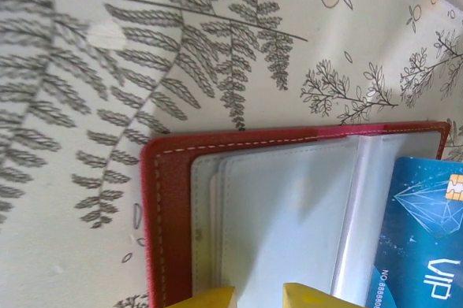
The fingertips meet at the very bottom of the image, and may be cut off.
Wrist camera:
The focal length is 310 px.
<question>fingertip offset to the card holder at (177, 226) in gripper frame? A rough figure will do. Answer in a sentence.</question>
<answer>Go 2 centimeters to the left, 3 centimeters up and 0 centimeters back.</answer>
